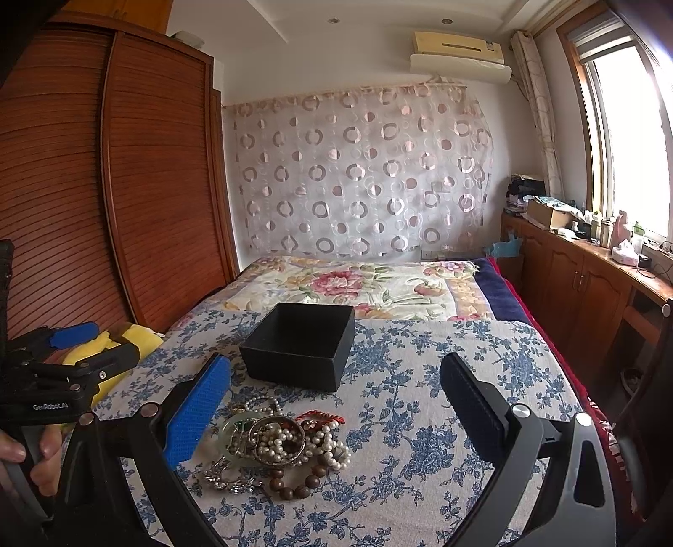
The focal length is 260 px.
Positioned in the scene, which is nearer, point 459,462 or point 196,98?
point 459,462

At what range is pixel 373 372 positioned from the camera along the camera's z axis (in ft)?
1.091

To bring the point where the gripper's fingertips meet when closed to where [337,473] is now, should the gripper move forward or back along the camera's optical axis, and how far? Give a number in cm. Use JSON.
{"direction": "forward", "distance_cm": 7.1}

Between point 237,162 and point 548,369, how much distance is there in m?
2.561

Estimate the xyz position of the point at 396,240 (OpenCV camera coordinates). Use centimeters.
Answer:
(52.8, -37.1, 218.4)

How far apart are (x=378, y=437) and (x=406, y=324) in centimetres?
22.8

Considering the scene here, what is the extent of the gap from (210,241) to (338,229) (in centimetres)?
119.3

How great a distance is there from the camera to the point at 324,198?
2148 mm

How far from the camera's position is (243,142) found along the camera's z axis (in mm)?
2043

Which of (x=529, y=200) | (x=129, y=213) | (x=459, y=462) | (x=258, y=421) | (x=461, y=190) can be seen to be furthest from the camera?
(x=461, y=190)

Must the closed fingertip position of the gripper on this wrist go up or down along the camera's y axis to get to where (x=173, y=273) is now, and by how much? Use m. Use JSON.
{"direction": "up", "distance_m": 0.085}

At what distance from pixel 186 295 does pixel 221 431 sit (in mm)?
1067

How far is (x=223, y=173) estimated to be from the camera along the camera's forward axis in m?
2.097

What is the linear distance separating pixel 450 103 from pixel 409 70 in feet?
1.482

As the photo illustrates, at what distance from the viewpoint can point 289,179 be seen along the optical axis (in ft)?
6.974

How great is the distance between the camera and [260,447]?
22.2cm

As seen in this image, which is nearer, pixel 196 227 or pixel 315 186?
pixel 196 227

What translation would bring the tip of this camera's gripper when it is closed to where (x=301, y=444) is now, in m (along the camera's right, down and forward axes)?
(-0.034, 0.121, 0.088)

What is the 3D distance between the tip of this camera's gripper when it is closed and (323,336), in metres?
0.281

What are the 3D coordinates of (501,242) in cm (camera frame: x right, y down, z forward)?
(119.8, -29.4, 157.8)

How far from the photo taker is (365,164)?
6.480ft

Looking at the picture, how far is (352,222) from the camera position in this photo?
2.188 metres

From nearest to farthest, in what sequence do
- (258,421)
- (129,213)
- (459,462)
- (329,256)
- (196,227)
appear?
(459,462), (258,421), (129,213), (196,227), (329,256)

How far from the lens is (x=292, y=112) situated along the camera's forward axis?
74.14 inches

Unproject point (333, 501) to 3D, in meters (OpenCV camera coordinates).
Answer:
(-0.001, 0.194, 0.171)

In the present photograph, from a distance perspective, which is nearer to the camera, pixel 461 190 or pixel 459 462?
pixel 459 462

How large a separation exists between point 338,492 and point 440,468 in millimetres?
99
